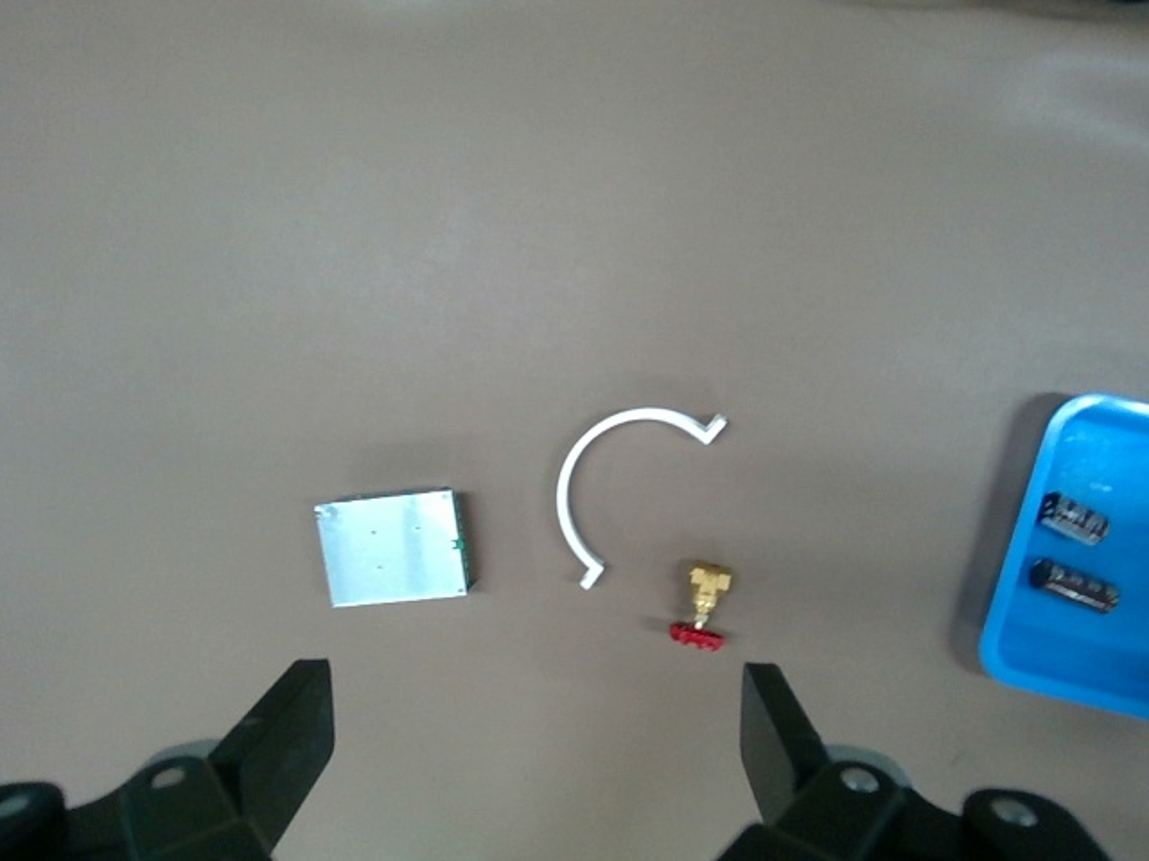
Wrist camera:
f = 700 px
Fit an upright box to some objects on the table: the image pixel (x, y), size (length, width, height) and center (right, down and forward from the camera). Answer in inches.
white curved plastic part: [704, 434]; [7.7, 3.6, 0.8]; [1.5, 1.6, 24.9] in
brass valve: [708, 583]; [2.9, 1.8, 1.3]; [4.7, 6.2, 24.9] in

